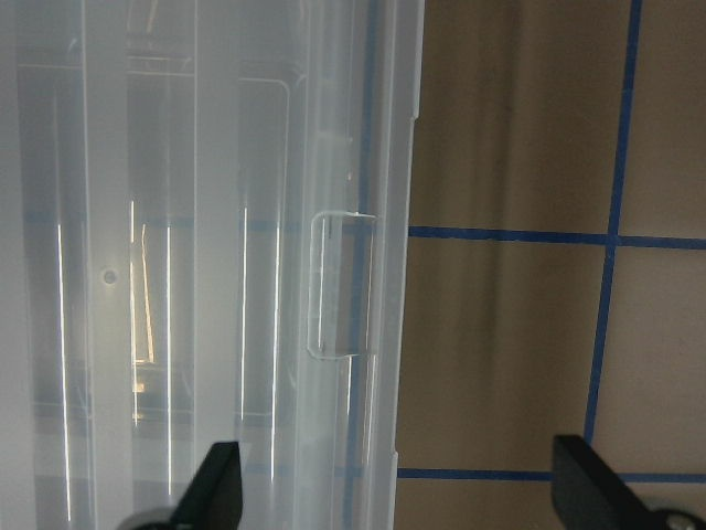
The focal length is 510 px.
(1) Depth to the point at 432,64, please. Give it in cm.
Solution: The point at 432,64 sits about 45.6 cm away.
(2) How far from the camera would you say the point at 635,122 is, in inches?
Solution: I'd estimate 18.5 in.
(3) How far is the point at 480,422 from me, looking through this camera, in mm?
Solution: About 507 mm.
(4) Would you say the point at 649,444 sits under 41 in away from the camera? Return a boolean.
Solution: True
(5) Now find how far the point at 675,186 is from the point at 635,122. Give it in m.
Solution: About 0.072 m apart.
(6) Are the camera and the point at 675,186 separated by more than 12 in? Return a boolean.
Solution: True
